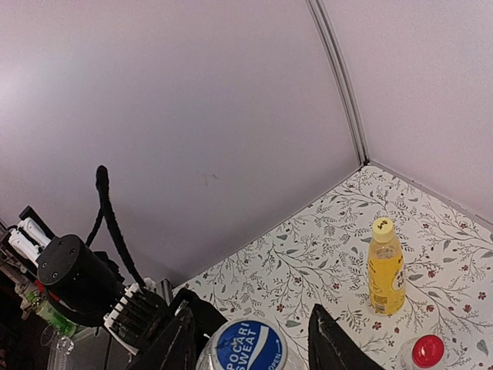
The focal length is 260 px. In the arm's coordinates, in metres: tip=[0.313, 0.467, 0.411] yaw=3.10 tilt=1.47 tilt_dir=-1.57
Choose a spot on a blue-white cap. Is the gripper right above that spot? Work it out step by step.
Blue-white cap: at (245, 344)
Where the gripper would land: (251, 318)
Offset right in the image ≈ -0.004 m
Offset up in the image ≈ -0.011 m
Image right, in the arm's axes = (cos(yaw), sin(yaw)) = (cos(3.10), sin(3.10)) = (-0.999, 0.042)
Image up, in the arm's axes = (-sin(yaw), cos(yaw)) = (-0.042, -0.999)
Move = offset right * image right + offset up * image up = -0.004 * (-0.999, 0.042) + (-0.011) * (-0.042, -0.999) = (0.004, 0.011) m
New position = tip + move = (0.313, 0.467) + (0.004, 0.011) = (0.317, 0.478) m
Distance to move = sqrt(0.004^2 + 0.011^2) = 0.012 m
Lined up (within 0.02 m)? 0.012 < 0.02, so yes
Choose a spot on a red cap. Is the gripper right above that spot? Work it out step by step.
Red cap: at (428, 350)
Where the gripper would land: (251, 318)
Offset right in the image ≈ 0.096 m
Offset up in the image ≈ 0.008 m, after correcting for the viewing angle (in raw pixels, the point is below the landing spot)
Image right, in the arm's axes = (cos(yaw), sin(yaw)) = (cos(3.10), sin(3.10)) = (-0.999, 0.042)
Image up, in the arm's axes = (-sin(yaw), cos(yaw)) = (-0.042, -0.999)
Move = offset right * image right + offset up * image up = 0.096 * (-0.999, 0.042) + 0.008 * (-0.042, -0.999) = (-0.096, -0.004) m
New position = tip + move = (0.313, 0.467) + (-0.096, -0.004) = (0.217, 0.463) m
Distance to move = sqrt((-0.096)^2 + (-0.004)^2) = 0.096 m
Lined up (within 0.02 m)? 0.096 >= 0.02, so no
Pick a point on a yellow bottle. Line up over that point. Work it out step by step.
Yellow bottle: at (386, 258)
Where the gripper would land: (251, 318)
Offset right in the image ≈ 0.105 m
Offset up in the image ≈ 0.163 m
Image right, in the arm's axes = (cos(yaw), sin(yaw)) = (cos(3.10), sin(3.10)) = (-0.999, 0.042)
Image up, in the arm's axes = (-sin(yaw), cos(yaw)) = (-0.042, -0.999)
Move = offset right * image right + offset up * image up = 0.105 * (-0.999, 0.042) + 0.163 * (-0.042, -0.999) = (-0.112, -0.158) m
New position = tip + move = (0.313, 0.467) + (-0.112, -0.158) = (0.201, 0.309) m
Distance to move = sqrt((-0.112)^2 + (-0.158)^2) = 0.194 m
Lined up to begin with (within 0.02 m)? 0.194 >= 0.02, so no
